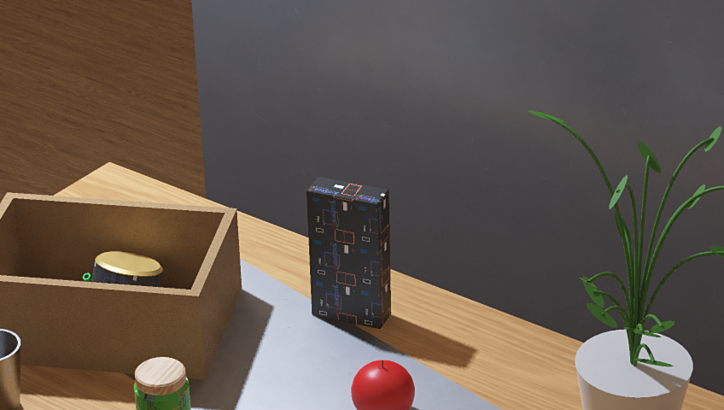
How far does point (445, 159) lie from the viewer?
2749 mm

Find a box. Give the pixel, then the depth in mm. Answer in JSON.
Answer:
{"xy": [349, 252], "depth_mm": 2440}

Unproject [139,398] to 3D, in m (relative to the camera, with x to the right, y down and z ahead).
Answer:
(-0.247, 0.215, 2.229)

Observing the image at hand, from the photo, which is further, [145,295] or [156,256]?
[156,256]

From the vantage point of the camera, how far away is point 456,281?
111.74 inches

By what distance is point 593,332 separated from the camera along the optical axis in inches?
107.07

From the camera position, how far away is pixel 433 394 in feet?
7.754

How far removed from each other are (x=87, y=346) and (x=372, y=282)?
1.159 feet

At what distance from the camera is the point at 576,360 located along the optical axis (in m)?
2.217

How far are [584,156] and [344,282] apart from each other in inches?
14.60

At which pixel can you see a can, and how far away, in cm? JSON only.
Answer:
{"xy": [126, 269], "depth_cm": 246.8}

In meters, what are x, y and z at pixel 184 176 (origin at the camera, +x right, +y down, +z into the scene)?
(-0.403, -0.065, 4.557)

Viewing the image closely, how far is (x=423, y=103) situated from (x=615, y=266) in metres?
0.344

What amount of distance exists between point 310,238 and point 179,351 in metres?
0.214

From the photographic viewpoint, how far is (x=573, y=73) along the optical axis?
2.547 meters

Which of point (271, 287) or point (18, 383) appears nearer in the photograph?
point (18, 383)

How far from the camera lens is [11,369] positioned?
7.591 ft

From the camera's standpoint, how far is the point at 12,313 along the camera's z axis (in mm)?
2397

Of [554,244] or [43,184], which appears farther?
[43,184]
